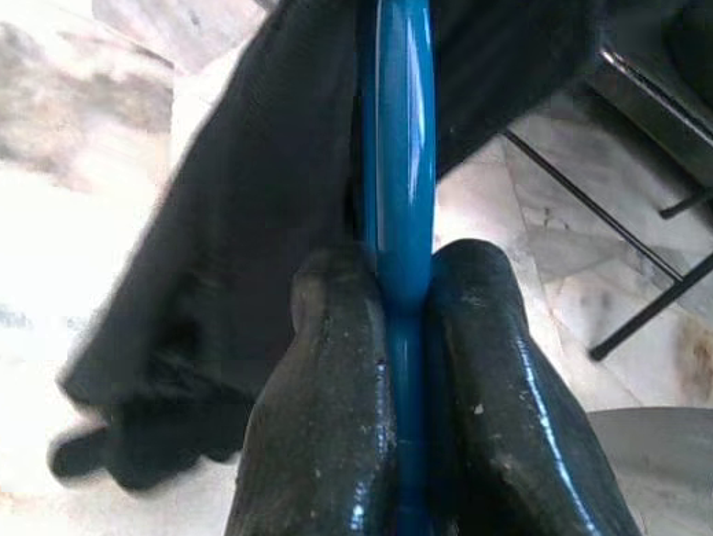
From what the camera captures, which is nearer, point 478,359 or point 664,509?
point 478,359

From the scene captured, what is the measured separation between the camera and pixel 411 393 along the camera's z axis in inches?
2.90

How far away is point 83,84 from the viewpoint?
2.674ft

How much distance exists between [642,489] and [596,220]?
2.798ft

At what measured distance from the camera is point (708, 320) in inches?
40.76

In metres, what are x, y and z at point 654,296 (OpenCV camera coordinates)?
(0.561, 0.053, 1.026)

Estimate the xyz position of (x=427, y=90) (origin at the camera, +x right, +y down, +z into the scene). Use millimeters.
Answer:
(11, -26, 80)

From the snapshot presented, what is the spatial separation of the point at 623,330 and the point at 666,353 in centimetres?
14.7

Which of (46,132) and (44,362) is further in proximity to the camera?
(46,132)

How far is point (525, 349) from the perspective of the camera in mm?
65

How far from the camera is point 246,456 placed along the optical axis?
62 mm

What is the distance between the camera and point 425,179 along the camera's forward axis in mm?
80

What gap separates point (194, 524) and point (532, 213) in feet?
2.46

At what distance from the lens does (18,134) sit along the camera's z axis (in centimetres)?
74.8

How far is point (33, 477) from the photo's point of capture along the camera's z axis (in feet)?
1.98

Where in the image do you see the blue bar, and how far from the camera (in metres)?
[404,127], 0.079 metres

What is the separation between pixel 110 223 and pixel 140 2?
0.43m
